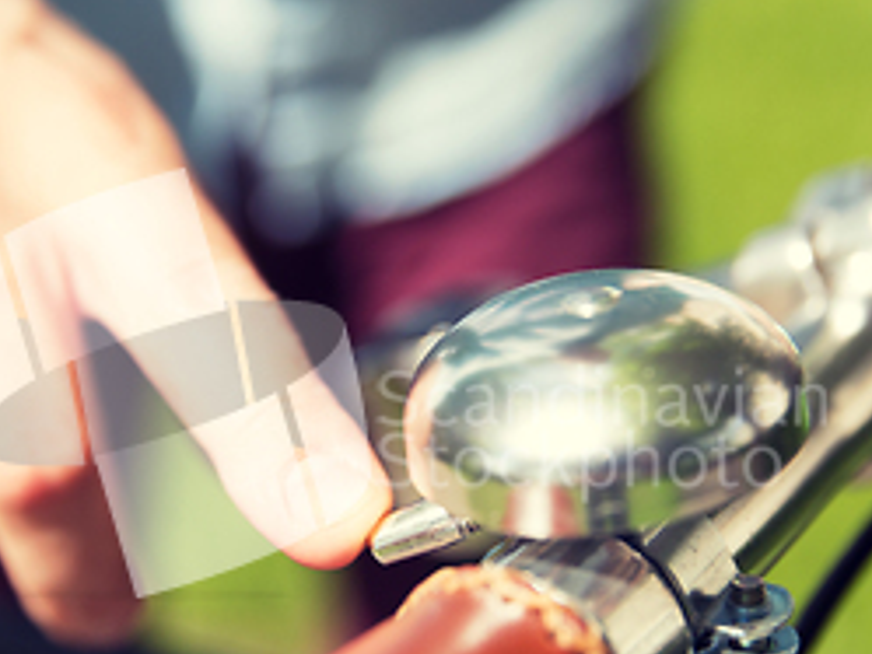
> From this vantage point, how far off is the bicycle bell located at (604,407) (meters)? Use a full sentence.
Seen from the camera, the bicycle bell located at (604,407) lies at a depth of 0.299 meters.
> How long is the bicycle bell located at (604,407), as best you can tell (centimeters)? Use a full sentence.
The object referred to as the bicycle bell located at (604,407) is roughly 5.4 centimeters long.
